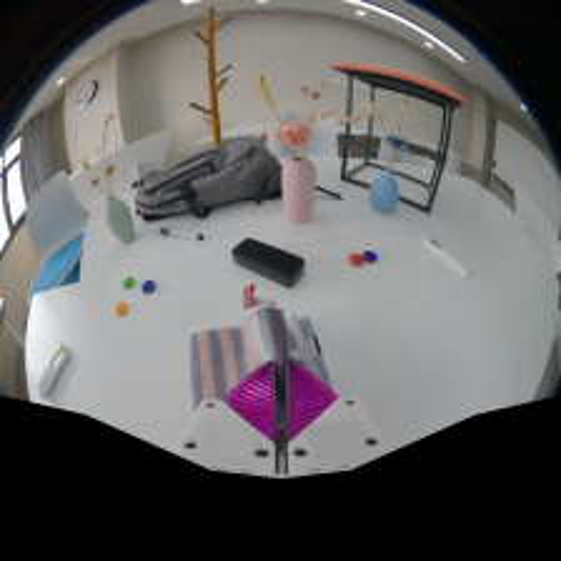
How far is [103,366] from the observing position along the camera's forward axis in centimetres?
25.2

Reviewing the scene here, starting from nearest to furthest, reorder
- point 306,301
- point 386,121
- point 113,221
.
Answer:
1. point 306,301
2. point 113,221
3. point 386,121

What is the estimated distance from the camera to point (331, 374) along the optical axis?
260 mm

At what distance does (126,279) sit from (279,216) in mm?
393

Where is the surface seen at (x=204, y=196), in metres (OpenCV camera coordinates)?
(-0.202, -0.218, 0.523)

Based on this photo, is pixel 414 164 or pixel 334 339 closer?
pixel 334 339

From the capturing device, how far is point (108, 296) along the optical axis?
0.362m

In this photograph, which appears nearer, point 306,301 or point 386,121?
point 306,301

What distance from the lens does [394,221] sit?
20.83 inches

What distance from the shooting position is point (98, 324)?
31.1 cm

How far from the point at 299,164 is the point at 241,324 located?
333mm

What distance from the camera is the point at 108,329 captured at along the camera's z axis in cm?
30.5

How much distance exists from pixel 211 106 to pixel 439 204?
111.0 cm

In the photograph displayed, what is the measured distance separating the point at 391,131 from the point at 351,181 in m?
2.462

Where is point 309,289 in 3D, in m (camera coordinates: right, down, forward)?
(0.048, 0.016, 0.368)

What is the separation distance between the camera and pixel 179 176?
513 mm

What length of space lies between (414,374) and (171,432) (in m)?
0.339

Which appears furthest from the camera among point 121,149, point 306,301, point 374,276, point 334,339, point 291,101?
point 291,101

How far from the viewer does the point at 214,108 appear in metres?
0.778

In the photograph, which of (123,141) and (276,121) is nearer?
(123,141)

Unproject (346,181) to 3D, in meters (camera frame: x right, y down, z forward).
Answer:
(0.240, -0.357, 0.718)

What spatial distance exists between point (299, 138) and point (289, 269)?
0.791ft

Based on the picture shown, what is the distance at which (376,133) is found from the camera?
1901 mm
